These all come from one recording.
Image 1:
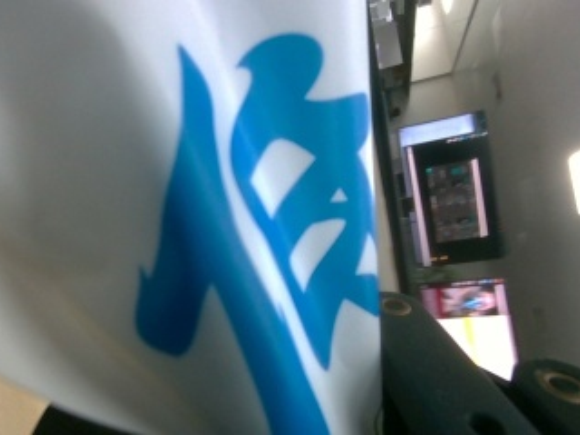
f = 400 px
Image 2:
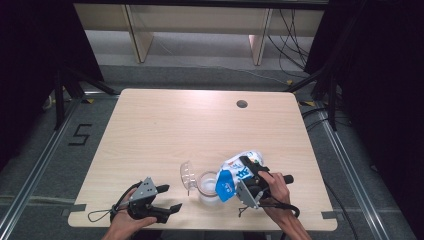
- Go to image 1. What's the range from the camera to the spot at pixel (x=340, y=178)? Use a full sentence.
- In camera coordinates, the spot at pixel (x=340, y=178) has a depth of 6.4 cm.
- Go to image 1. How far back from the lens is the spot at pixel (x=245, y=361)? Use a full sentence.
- The spot at pixel (x=245, y=361) lies at roughly 6.0 cm from the camera.
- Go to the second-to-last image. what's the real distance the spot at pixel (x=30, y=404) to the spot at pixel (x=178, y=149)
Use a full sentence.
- The estimated distance from the spot at pixel (x=178, y=149) to the spot at pixel (x=30, y=404) is 15.7 cm.
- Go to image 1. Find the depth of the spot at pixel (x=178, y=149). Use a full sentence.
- The estimated depth of the spot at pixel (x=178, y=149) from the camera is 5.5 cm.
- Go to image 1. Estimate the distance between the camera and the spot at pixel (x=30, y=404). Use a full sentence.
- Measured from the camera, the spot at pixel (x=30, y=404) is 15.0 cm away.
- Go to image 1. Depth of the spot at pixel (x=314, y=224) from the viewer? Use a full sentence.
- Relative to the camera, the spot at pixel (x=314, y=224) sits at a depth of 6.4 cm.
